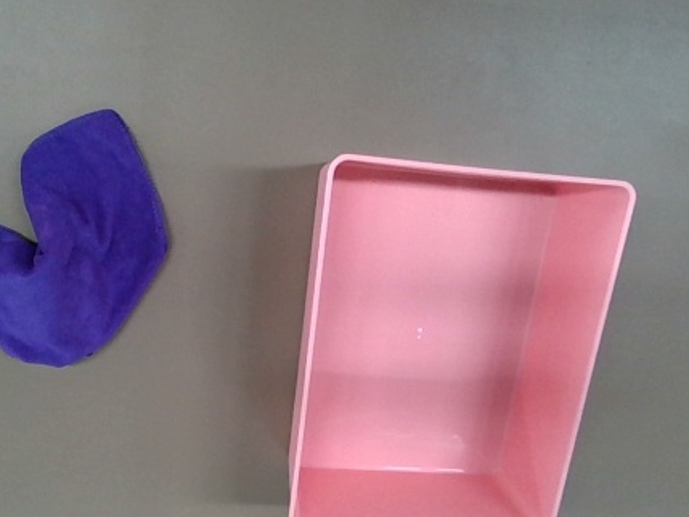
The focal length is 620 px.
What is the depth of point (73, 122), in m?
0.521
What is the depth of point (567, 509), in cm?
66.9
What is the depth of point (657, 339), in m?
0.618
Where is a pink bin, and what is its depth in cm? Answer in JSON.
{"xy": [456, 296], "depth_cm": 58.8}
